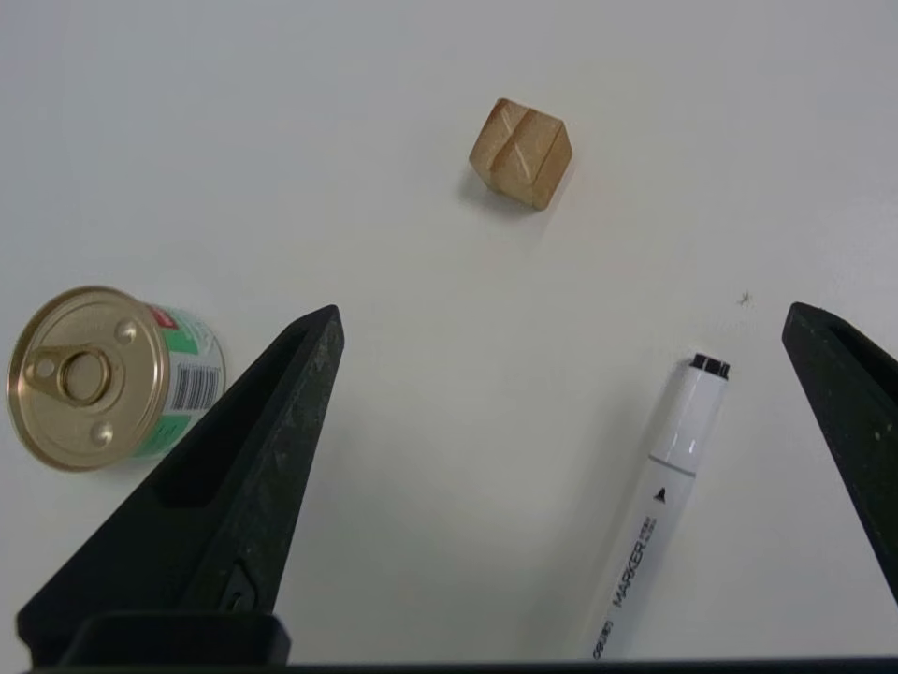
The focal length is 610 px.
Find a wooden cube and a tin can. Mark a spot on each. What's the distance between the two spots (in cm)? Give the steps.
Wooden cube: at (519, 157), depth ~ 20.2 cm
Tin can: at (116, 377), depth ~ 21.6 cm
Gap across the image ~ 16.3 cm
Depth gap = 21.6 - 20.2 = 1.4 cm
Total distance = sqrt(gap across the image**2 + depth gap**2) = sqrt(16.3**2 + 1.4**2) = 16.4 cm
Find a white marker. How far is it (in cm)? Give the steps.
Pixel: (669, 474)
Edge pixels: (632, 501), (678, 519)
Span in the image = sqrt((678 - 632)**2 + (519 - 501)**2) = 49 px
Physical span ~ 1.5 cm
Depth = focal length * physical span / span in the image = 610 * 1.5 / 49 = 18.7 cm
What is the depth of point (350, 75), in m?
0.252
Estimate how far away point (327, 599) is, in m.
0.225
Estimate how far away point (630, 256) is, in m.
0.215
